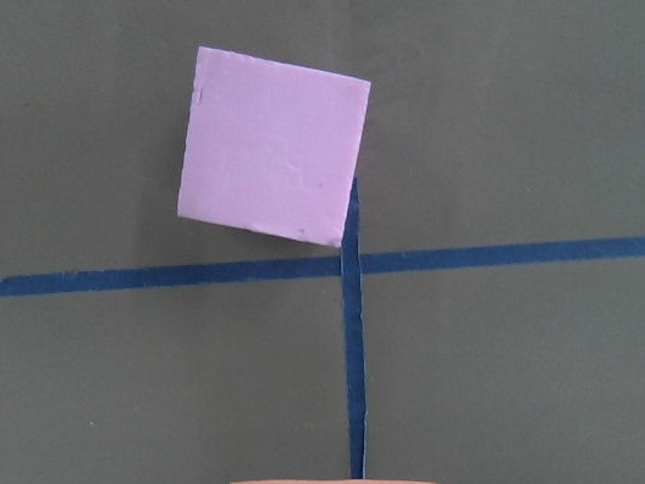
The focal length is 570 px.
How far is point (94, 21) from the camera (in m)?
0.247
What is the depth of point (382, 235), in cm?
27.1
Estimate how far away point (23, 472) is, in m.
0.285
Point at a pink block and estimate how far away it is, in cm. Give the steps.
Location: (274, 131)
Edges: (188, 131), (355, 163)
Size in pixels = √((355 - 188)² + (163 - 131)²) = 170 px
Actual size ≈ 6.1 cm
Depth = focal length · actual size / size in pixels = 570 · 6.1 / 170 = 20.5 cm
